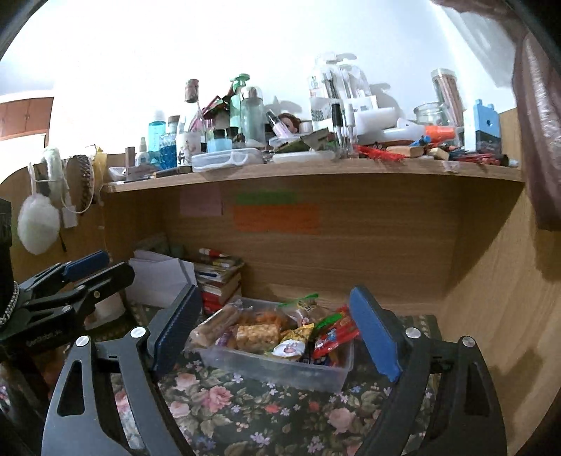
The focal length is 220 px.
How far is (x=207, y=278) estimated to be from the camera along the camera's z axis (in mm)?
454

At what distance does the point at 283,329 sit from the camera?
0.387 meters

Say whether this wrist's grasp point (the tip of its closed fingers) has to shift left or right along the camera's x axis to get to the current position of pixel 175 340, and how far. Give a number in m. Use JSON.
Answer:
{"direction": "left", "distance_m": 0.042}

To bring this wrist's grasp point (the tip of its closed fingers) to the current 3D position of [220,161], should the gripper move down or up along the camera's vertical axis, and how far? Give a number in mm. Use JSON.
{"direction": "up", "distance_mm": 122}

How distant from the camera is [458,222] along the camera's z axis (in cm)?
33.0

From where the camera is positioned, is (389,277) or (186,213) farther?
(186,213)

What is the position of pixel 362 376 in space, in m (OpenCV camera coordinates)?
(0.151, 0.248, 0.290)

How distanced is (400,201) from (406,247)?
0.320 feet

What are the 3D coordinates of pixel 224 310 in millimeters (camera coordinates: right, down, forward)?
(-90, 140, 365)

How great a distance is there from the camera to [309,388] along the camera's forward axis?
0.283 m

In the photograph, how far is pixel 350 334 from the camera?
284 mm

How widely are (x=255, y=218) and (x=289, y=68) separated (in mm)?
363

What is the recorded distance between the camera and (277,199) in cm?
46.6

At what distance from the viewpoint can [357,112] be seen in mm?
222

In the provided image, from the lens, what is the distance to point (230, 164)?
0.243 meters

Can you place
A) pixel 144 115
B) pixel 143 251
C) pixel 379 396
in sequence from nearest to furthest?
pixel 379 396 → pixel 143 251 → pixel 144 115

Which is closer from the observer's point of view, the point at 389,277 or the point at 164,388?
the point at 164,388

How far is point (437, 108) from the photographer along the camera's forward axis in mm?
210

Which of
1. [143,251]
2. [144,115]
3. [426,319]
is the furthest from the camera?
[144,115]

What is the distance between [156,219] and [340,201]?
0.511m

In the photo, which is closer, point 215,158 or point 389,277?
point 215,158

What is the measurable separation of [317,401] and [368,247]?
314 mm

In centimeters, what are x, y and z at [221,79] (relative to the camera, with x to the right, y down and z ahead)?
(-13.6, -38.9, 43.9)

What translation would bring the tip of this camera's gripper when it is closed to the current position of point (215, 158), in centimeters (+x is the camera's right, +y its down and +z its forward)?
(-7.2, -12.6, 11.4)

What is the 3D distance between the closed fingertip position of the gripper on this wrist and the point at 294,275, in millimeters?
381

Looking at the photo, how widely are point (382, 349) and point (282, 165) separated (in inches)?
7.80

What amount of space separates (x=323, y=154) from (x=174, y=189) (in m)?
0.484
